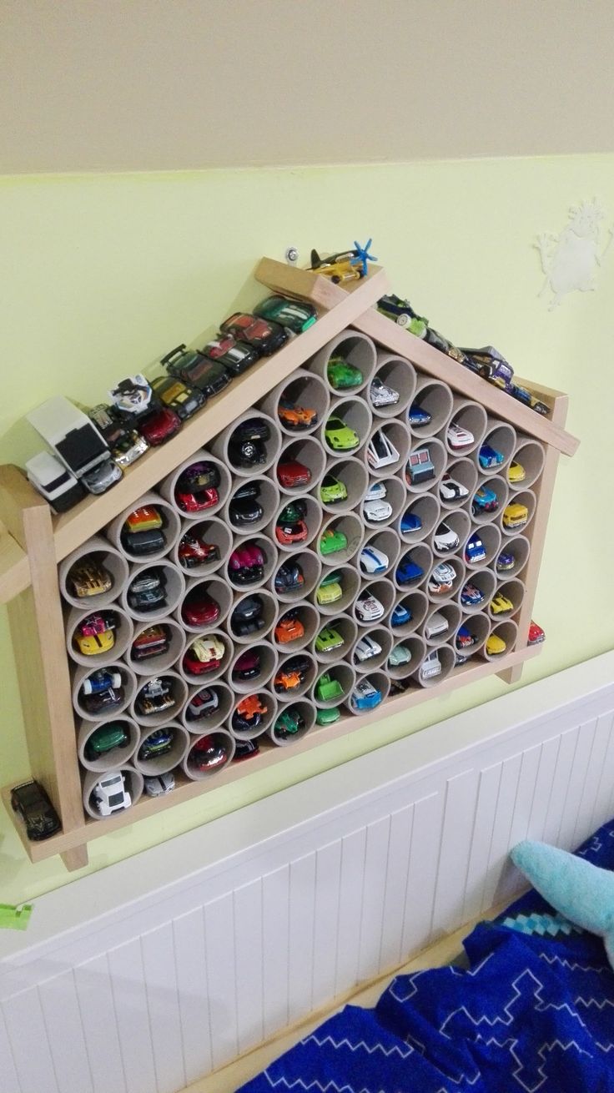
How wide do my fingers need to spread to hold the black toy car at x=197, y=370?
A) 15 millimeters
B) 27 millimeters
B
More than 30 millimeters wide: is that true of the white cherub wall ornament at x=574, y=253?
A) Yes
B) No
A
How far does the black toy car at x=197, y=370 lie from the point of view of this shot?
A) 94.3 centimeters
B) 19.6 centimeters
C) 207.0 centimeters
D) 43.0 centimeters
A
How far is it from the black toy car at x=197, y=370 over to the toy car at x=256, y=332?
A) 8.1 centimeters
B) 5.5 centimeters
B
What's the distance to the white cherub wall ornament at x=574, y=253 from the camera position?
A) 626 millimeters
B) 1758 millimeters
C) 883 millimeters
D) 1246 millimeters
D
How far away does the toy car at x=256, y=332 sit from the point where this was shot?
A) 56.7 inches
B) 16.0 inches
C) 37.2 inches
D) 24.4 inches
C
